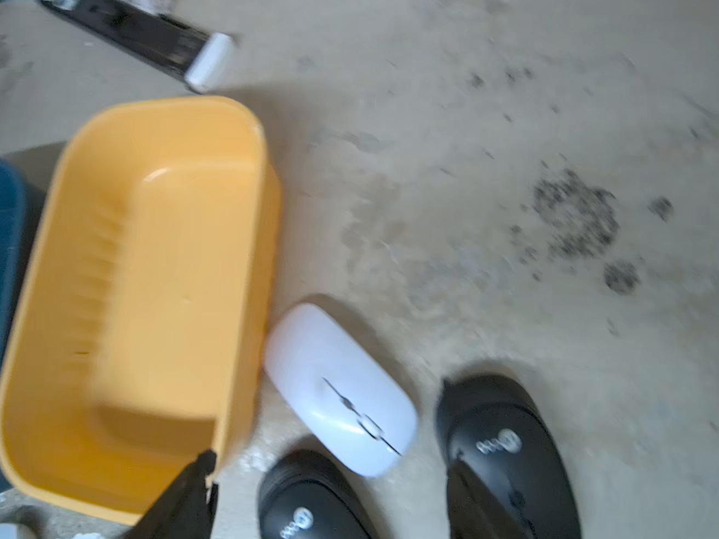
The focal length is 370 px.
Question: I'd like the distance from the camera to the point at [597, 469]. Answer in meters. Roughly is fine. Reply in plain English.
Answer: In camera coordinates, the point at [597, 469] has a depth of 0.22m.

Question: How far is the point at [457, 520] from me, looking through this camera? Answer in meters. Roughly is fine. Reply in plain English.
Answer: The point at [457, 520] is at a depth of 0.09m.

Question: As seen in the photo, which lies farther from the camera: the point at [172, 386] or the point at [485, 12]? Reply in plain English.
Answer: Of the point at [172, 386] and the point at [485, 12], the more remote from the camera is the point at [485, 12].

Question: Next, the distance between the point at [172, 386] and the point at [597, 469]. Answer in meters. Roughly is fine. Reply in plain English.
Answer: The point at [597, 469] lies at a distance from the point at [172, 386] of about 0.27m.

